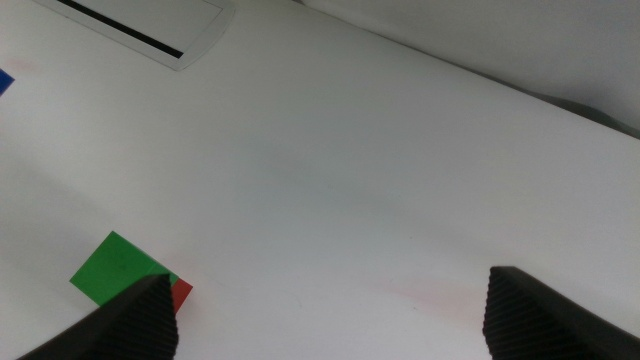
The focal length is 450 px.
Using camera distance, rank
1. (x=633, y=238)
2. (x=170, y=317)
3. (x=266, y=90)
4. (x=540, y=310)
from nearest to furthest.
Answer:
(x=540, y=310) → (x=170, y=317) → (x=633, y=238) → (x=266, y=90)

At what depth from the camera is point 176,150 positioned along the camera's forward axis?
1.645ft

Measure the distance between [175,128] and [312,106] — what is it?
15.7 centimetres

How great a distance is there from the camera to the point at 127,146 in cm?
50.6

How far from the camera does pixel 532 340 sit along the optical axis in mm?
96

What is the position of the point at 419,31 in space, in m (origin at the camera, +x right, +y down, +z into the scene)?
(0.117, -0.174, 0.536)

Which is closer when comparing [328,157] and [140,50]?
[328,157]

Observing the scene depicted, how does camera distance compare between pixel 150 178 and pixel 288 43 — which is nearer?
pixel 150 178

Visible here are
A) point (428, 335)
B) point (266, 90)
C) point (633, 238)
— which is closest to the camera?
point (428, 335)

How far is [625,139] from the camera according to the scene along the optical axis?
0.484m

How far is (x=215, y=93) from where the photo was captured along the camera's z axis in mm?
530

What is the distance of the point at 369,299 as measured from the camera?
424 millimetres

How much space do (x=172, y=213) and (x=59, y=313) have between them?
0.137 m

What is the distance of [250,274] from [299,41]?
11.45 inches

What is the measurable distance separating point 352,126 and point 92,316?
42.9 centimetres

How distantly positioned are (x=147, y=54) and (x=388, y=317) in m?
0.417

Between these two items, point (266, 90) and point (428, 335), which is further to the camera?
point (266, 90)

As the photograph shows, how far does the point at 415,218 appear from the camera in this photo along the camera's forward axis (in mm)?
457

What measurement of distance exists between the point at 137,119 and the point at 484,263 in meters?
0.405

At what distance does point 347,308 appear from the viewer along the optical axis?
42.2cm

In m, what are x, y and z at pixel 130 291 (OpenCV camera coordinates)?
(-0.042, 0.025, 0.102)

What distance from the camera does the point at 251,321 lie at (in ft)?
1.378

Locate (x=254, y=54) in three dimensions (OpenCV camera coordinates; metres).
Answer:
(-0.080, -0.152, 0.552)
